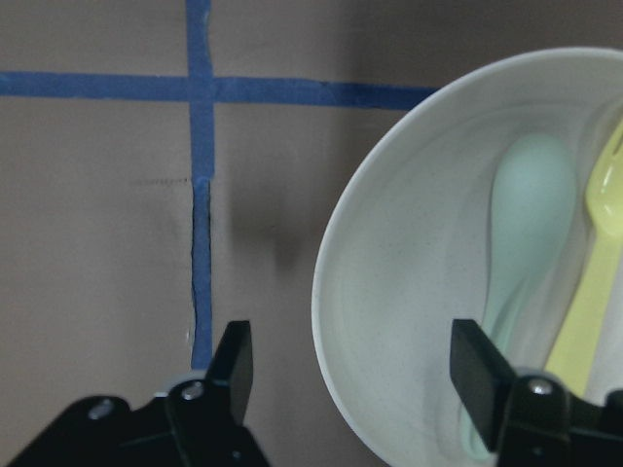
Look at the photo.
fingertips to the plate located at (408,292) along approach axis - 0.047 m
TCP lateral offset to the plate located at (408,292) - 0.027 m to the right
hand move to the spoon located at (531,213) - 0.072 m to the right, 0.040 m up, 0.033 m forward
